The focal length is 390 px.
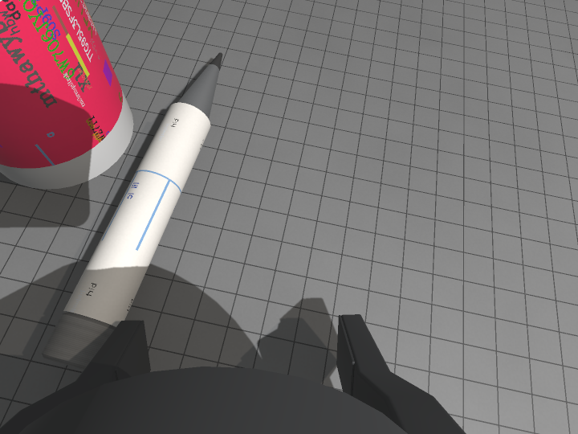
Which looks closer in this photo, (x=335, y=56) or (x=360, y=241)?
(x=360, y=241)

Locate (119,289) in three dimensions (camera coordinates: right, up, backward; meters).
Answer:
(-0.053, -0.023, -0.122)

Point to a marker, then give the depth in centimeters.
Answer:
(135, 228), 13.0 centimeters

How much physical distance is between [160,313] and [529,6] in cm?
25.4

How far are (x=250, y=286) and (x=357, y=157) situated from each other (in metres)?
0.07

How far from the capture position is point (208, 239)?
148 millimetres

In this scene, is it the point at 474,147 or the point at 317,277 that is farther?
the point at 474,147

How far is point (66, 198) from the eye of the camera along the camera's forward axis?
15.1 cm

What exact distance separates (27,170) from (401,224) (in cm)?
14.1

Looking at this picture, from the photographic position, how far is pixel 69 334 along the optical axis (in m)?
0.11

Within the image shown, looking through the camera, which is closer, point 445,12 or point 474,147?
point 474,147

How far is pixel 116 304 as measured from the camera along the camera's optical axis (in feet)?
0.40

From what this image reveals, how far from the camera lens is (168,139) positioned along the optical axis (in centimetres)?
14.5

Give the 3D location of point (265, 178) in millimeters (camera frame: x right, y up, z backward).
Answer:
(-10, 16, -161)

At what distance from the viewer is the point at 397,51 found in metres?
0.20

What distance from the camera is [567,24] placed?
0.717ft

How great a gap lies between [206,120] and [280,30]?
77 mm

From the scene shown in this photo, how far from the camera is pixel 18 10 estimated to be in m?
0.10
